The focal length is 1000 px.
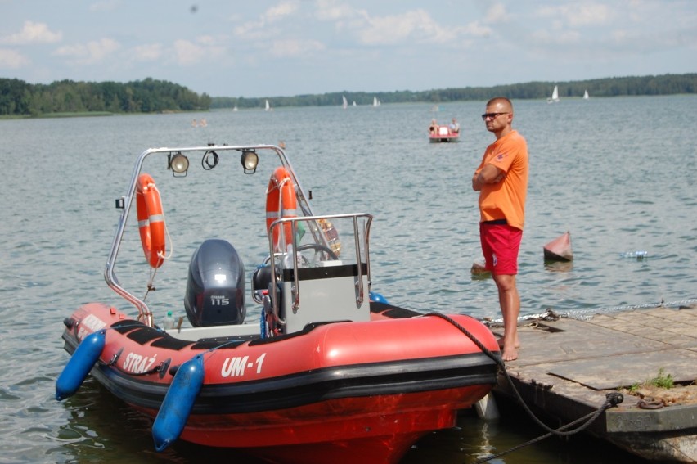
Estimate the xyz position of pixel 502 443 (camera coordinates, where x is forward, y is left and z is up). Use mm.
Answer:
(6695, -1032, -1419)

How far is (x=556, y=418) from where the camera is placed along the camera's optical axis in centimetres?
604

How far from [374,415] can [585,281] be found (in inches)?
299

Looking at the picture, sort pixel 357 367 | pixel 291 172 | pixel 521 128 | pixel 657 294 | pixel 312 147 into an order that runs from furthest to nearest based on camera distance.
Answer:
pixel 521 128 → pixel 312 147 → pixel 657 294 → pixel 291 172 → pixel 357 367

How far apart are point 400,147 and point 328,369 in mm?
43530

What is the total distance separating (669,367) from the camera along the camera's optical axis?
6195mm

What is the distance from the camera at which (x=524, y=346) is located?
7055 mm

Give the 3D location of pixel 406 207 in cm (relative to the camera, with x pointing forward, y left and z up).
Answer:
(2166, -127, 53)

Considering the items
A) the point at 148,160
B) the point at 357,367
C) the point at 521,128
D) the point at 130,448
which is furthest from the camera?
the point at 521,128

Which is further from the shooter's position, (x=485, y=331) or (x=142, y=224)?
(x=142, y=224)

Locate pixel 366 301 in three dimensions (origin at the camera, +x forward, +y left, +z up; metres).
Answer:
(6.45, -0.12, -0.45)

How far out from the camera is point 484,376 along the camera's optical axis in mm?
5531

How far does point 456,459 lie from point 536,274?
22.4ft

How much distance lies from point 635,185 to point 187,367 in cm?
2003

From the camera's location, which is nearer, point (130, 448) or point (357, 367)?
point (357, 367)

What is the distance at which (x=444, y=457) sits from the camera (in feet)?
21.6

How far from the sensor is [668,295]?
11.6 metres

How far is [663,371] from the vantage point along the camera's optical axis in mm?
6055

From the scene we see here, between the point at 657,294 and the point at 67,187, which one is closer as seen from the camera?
the point at 657,294

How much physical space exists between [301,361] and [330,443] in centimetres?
61

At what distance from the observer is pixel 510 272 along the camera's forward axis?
6.40m

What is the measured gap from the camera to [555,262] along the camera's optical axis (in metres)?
13.8

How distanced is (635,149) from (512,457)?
3483 centimetres
